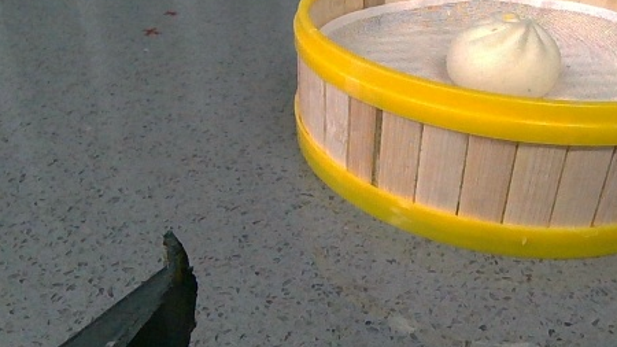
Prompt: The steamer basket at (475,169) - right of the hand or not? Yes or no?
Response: yes

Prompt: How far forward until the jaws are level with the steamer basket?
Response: 9.6 cm

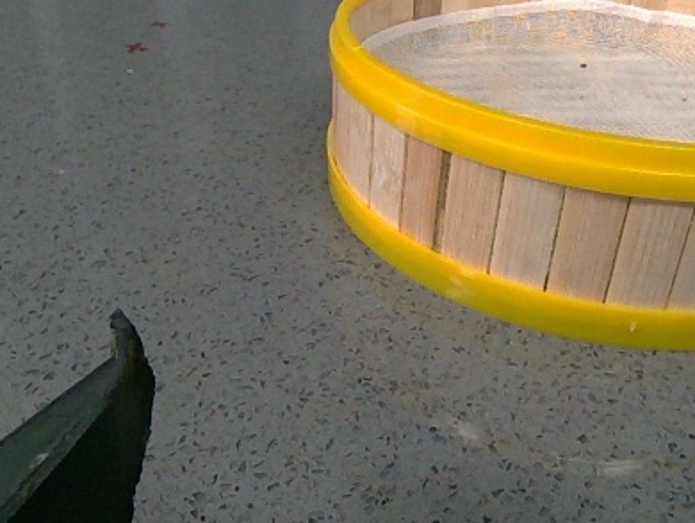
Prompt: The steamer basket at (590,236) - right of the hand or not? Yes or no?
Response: yes

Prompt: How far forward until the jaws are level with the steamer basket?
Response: 9.4 cm

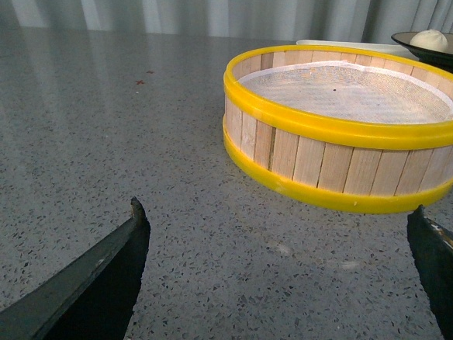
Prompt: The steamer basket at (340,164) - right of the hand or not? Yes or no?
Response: yes

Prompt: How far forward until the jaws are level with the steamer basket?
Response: 9.3 cm

